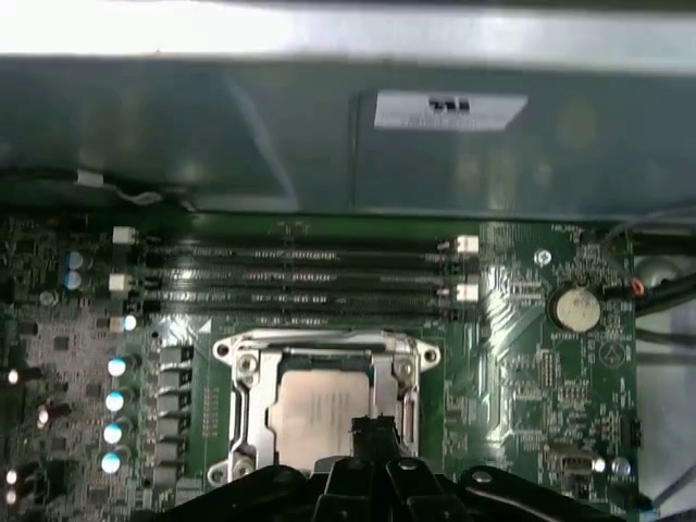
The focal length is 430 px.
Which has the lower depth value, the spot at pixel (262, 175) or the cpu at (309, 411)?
spot at pixel (262, 175)

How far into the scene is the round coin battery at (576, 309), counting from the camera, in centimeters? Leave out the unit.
19.3

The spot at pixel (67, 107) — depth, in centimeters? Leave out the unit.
9.9

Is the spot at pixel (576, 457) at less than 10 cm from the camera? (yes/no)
no

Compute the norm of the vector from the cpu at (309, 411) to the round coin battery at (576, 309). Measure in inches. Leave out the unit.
5.0

